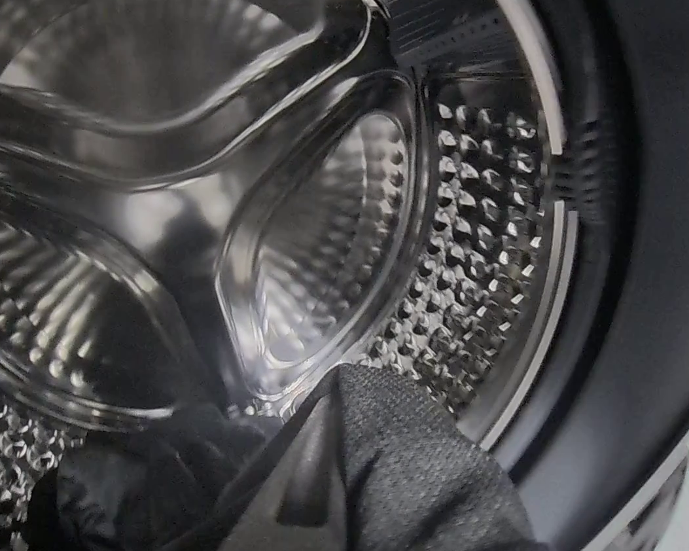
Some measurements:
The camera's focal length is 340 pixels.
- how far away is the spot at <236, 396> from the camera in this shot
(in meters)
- 0.357 meters
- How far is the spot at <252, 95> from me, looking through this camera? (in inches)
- 9.3 inches
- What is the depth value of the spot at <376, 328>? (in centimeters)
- 40.4 centimeters
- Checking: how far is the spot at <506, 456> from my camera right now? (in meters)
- 0.162 meters
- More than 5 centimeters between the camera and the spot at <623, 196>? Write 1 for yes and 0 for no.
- 1
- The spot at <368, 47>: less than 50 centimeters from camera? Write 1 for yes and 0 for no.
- 1
